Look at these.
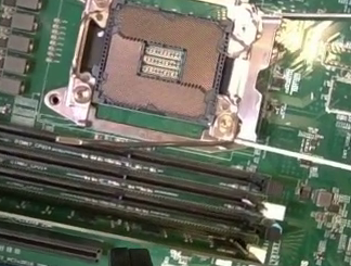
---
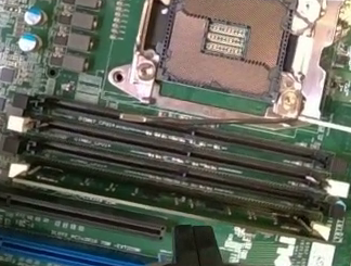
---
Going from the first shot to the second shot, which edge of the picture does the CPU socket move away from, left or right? left
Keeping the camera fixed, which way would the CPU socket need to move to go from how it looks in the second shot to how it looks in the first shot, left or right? left
